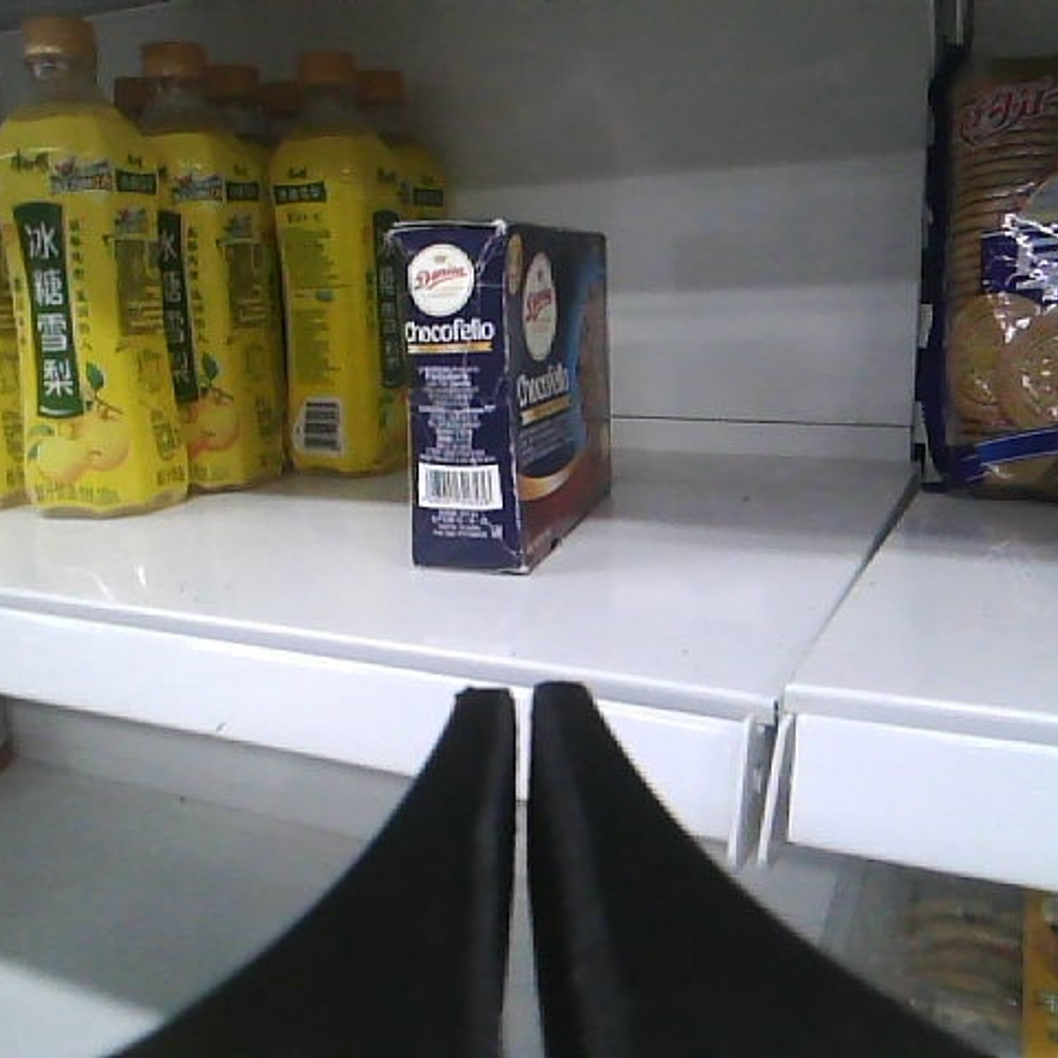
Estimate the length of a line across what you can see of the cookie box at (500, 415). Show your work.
Physical size ≈ 11.8 cm
Edge pixels: (493, 220), (506, 571)
Size in the image = sqrt((506 - 493)^2 + (571 - 220)^2) = 351 px
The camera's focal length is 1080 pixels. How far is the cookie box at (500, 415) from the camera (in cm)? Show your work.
Distance = focal length * physical size / size in the image = 1080 * 11.8 / 351 = 36.3 cm
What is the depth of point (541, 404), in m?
0.396
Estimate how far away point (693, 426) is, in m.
0.618
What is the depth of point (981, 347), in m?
0.456
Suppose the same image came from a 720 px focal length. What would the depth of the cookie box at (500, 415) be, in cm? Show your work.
Distance = focal length * physical size / size in the image = 720 * 11.8 / 351 = 24.2 cm
